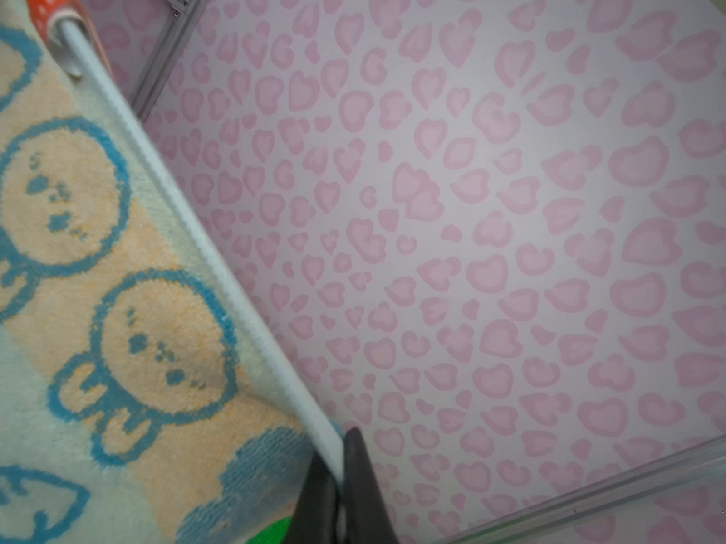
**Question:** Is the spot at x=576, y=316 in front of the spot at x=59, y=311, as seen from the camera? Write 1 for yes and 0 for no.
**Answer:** 0

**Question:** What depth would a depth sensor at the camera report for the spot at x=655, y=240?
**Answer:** Approx. 51.3 centimeters

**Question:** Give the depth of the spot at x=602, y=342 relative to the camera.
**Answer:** Approx. 55.2 centimeters

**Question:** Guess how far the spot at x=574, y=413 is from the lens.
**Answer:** Approx. 57.9 centimeters

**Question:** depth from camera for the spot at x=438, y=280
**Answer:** Approx. 60.8 centimeters

